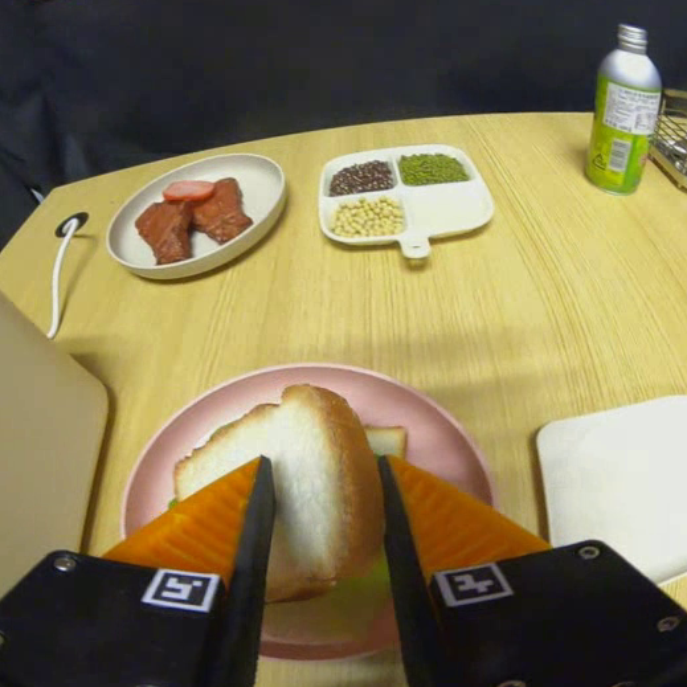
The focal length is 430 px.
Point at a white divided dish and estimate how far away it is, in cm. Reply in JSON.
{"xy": [448, 208], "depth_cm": 37.9}
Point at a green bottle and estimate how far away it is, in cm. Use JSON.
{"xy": [630, 80], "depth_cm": 27.1}
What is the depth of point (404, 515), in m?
0.10
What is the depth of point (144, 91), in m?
0.64
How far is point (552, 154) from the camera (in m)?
0.45
